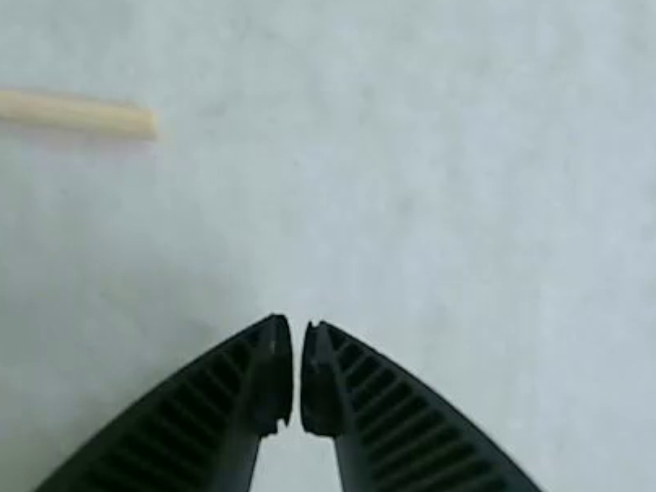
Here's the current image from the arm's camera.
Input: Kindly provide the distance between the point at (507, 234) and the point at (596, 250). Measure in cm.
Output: 3.2 centimeters
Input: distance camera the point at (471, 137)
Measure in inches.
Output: 8.0 inches
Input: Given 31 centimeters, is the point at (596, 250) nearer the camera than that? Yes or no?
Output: yes
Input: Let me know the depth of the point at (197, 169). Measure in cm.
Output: 17.7 centimeters
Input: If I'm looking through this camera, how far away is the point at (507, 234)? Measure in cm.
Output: 21.2 centimeters
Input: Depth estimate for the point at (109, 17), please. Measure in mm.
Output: 167 millimeters
